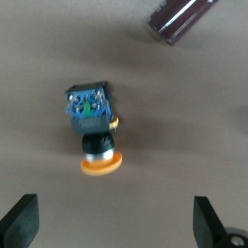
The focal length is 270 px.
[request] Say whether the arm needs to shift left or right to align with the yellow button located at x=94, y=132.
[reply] That's left.
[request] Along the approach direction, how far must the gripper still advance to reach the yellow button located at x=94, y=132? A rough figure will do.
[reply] Around 3 in forward.
